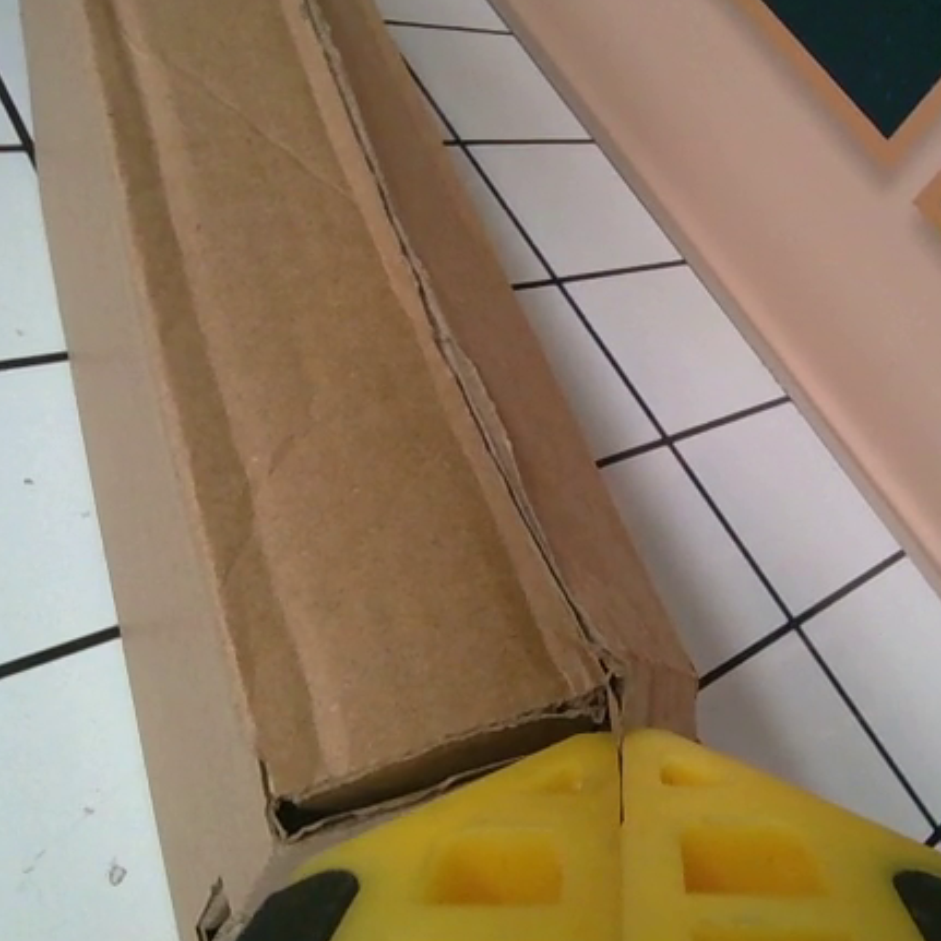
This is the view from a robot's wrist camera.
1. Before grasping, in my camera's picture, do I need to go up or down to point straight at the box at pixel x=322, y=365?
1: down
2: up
2
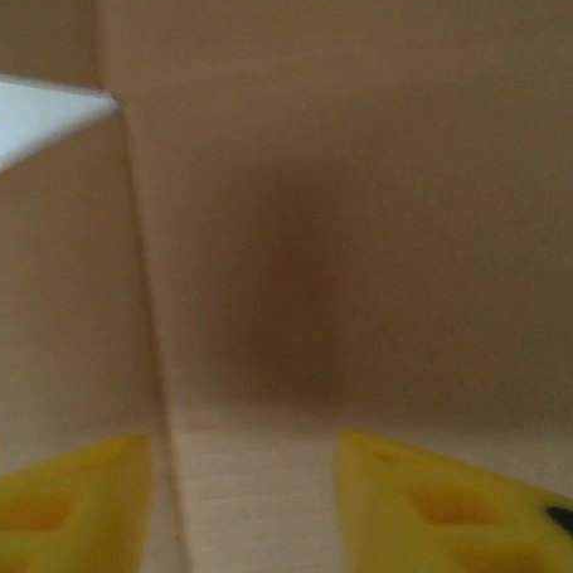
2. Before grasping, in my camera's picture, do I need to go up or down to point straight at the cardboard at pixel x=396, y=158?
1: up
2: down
1
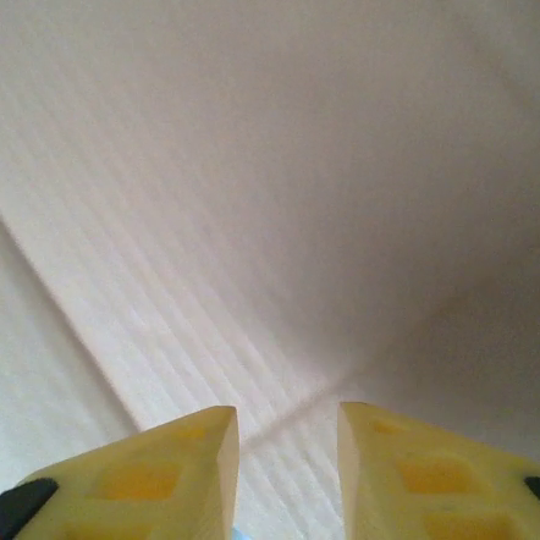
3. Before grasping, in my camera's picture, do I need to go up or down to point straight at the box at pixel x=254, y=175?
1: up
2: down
1
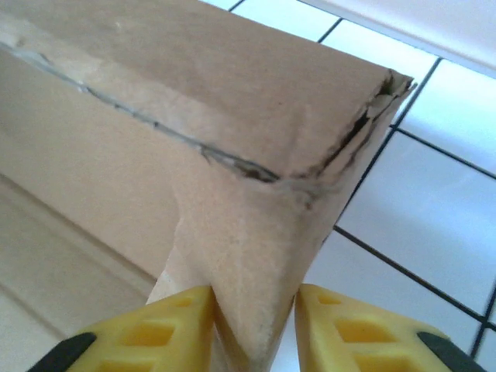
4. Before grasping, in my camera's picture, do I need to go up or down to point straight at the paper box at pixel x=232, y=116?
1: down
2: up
2
